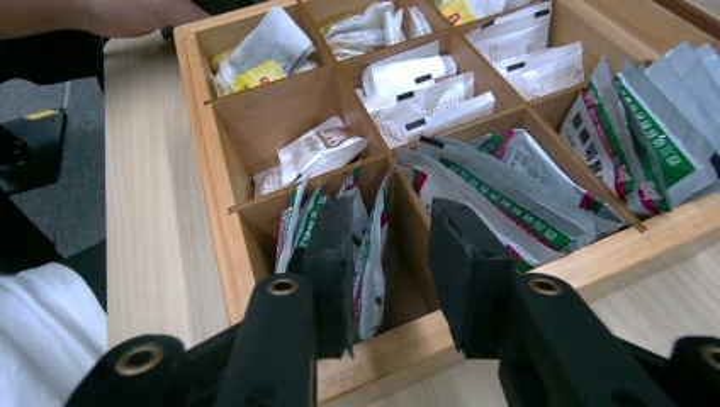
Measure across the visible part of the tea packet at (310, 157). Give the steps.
Physical size ~ 4.1 cm
Opposite edges: (282, 175), (350, 133)
Size in pixels = sqrt((350 - 282)**2 + (175 - 133)**2) = 80 px
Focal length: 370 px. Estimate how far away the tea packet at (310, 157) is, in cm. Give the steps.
Distance from the camera = focal length * physical size / size in pixels = 370 * 4.1 / 80 = 19.0 cm
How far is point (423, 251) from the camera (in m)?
0.158
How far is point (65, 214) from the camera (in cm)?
101.4
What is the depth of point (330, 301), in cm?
7.5
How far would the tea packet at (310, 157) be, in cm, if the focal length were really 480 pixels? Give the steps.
Distance from the camera = focal length * physical size / size in pixels = 480 * 4.1 / 80 = 24.6 cm
